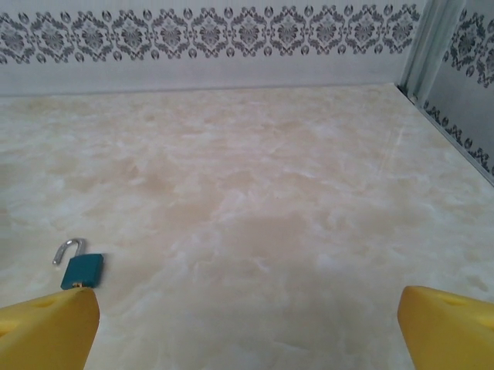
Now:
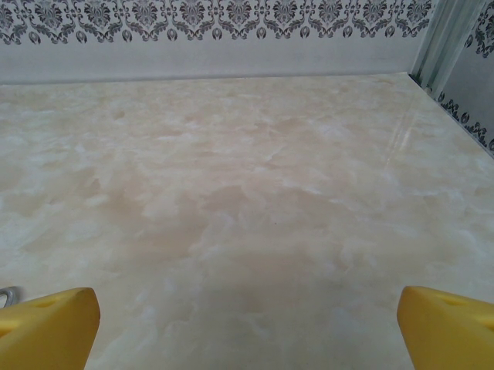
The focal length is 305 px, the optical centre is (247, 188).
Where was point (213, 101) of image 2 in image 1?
[227, 107]
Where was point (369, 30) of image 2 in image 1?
[360, 48]
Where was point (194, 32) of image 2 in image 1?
[211, 51]
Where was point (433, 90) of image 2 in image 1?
[418, 98]
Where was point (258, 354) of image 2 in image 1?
[263, 282]
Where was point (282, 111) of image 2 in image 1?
[285, 115]
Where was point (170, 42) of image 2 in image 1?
[190, 59]
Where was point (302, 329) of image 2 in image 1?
[295, 267]
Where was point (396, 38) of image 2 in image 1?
[384, 54]
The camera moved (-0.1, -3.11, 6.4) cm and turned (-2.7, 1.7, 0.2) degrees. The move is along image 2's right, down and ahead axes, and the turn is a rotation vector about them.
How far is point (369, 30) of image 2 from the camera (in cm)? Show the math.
Same point in image 1: (360, 48)
Lens distortion: small
Corrected for the turn = (360, 48) rotated by (2.7, -1.7, -0.2) degrees = (352, 31)
Shift in x = 352 - 369 = -17 px
Pixels from centre = 352 - 247 = 105 px
Depth = (focal length * move right - pixels from centre * move ahead) / shift = (305 * (-0.1) - 105 * 6.4) / (-17) = (-30.5 - 672) / (-17) = -702.5 / (-17) = 41.3 cm
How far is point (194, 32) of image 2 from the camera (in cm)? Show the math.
Same point in image 1: (211, 51)
Lens distortion: small
Corrected for the turn = (211, 51) rotated by (2.7, -1.7, -0.2) degrees = (200, 33)
Shift in x = 200 - 194 = 6 px, too small to triangulate
Estimated depth ~ 40.3 cm
